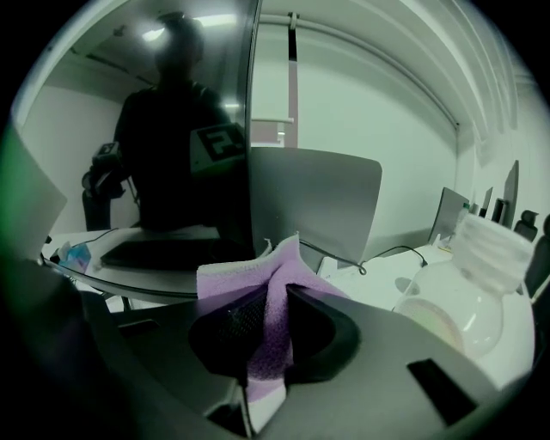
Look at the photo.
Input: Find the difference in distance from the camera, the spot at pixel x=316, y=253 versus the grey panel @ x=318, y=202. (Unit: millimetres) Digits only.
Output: 45
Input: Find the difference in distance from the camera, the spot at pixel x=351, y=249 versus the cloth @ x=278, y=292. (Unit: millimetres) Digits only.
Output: 161
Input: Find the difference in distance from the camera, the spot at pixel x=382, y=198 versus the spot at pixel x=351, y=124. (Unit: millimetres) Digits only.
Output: 124
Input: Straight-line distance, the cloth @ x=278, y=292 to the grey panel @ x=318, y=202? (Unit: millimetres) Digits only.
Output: 151
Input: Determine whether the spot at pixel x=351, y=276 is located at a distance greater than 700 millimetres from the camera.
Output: No.
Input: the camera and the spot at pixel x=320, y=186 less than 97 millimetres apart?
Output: No.
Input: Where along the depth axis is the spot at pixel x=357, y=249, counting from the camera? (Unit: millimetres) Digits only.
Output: 263
